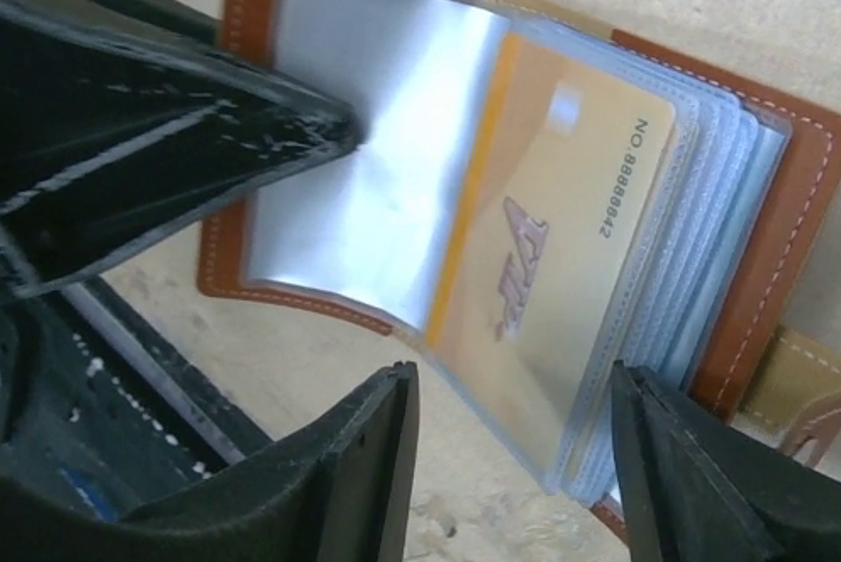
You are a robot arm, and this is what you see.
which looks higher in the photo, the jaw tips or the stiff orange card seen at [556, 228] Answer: In the photo, the stiff orange card seen at [556, 228] appears higher than the jaw tips.
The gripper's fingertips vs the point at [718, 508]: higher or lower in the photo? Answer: In the photo, the gripper's fingertips appear higher than the point at [718, 508].
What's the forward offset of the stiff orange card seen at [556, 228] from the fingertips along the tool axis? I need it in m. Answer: Roughly 0.025 meters.
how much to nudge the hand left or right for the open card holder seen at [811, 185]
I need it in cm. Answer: About 5.3 centimeters right, I think.
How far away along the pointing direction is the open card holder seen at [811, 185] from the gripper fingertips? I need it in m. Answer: 0.011 meters more.
